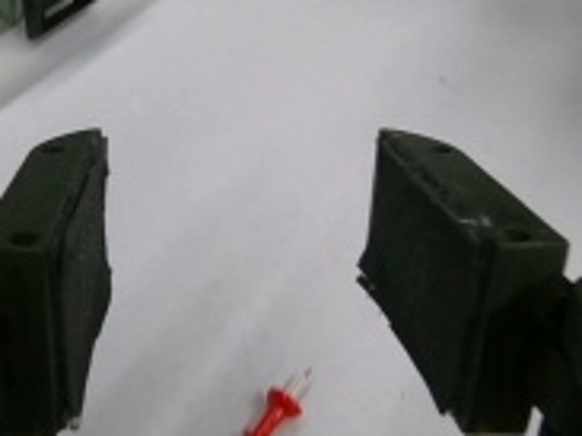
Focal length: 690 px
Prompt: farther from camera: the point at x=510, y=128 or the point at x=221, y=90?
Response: the point at x=510, y=128

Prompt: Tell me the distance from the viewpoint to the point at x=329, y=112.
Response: 22.0 centimeters

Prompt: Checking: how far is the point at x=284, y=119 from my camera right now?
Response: 21.3 centimeters

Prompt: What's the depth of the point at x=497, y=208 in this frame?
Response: 8.8 centimeters

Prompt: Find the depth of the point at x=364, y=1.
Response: 25.2 centimeters

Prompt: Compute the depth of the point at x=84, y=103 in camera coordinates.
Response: 19.2 centimeters

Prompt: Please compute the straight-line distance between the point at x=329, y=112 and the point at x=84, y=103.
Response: 7.6 centimeters

